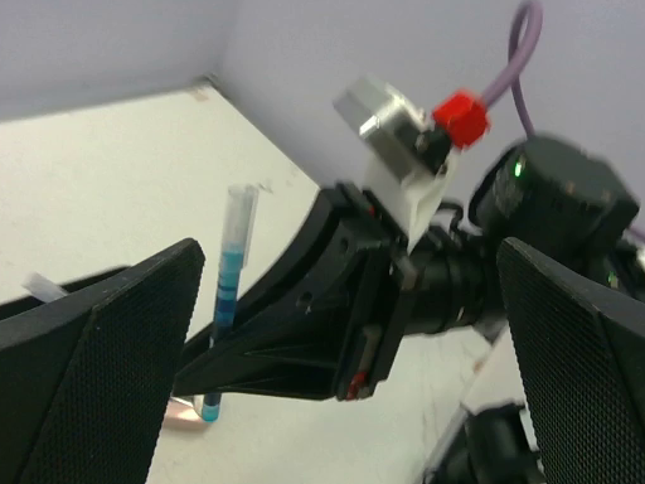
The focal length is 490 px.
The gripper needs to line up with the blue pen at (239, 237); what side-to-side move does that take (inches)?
Roughly 2.0 inches to the left for the blue pen at (239, 237).
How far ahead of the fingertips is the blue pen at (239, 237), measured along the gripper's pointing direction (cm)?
5.2 centimetres along the approach axis.
